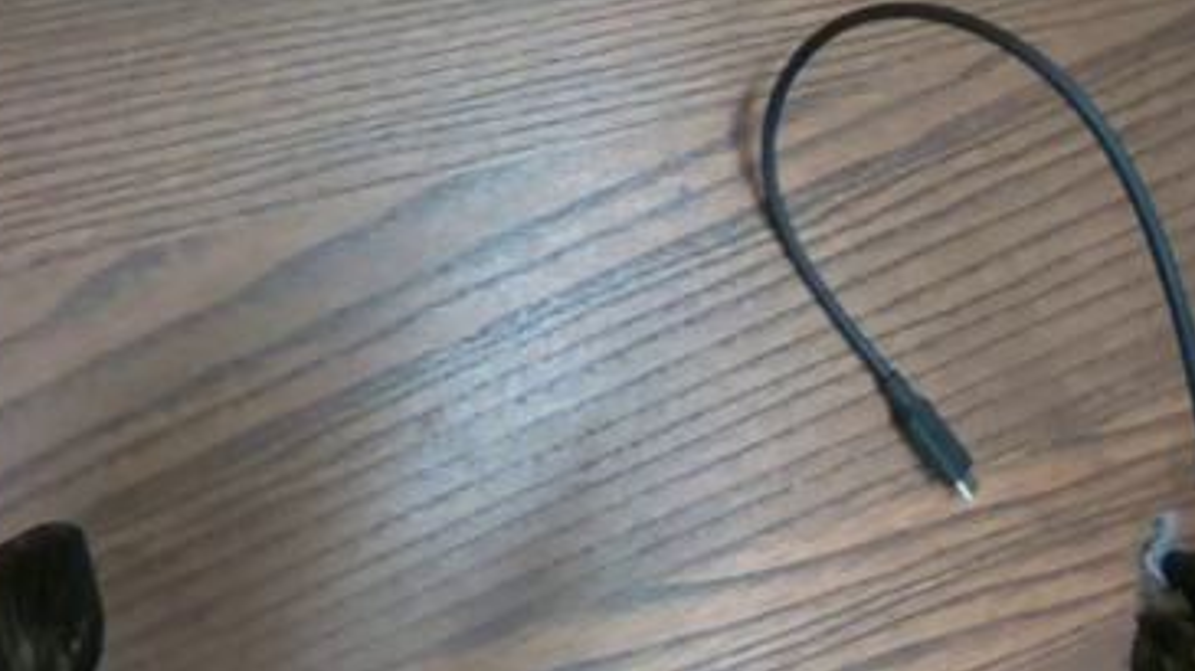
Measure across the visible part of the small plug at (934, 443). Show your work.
Actual size ≈ 4.3 cm
Edge pixels: (885, 378), (974, 496)
Size in pixels = √((974 − 885)² + (496 − 378)²) = 148 px
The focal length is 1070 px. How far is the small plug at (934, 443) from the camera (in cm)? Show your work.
Distance from the camera = focal length × actual size ÷ size in pixels = 1070 × 4.3 ÷ 148 = 31.1 cm
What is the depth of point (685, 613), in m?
0.285
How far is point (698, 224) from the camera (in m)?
0.305
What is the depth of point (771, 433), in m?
0.298
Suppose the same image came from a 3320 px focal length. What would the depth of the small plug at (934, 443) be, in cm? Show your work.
Distance from the camera = focal length × actual size ÷ size in pixels = 3320 × 4.3 ÷ 148 = 96.5 cm
